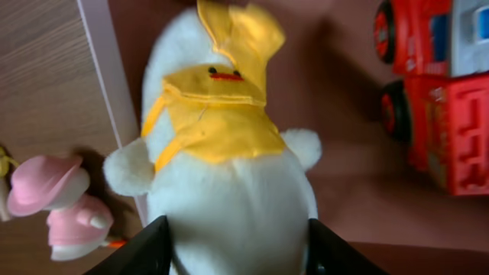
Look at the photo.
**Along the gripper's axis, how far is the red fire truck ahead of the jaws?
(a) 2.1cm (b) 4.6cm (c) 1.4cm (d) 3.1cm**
d

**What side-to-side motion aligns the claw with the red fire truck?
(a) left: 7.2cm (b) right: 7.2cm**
b

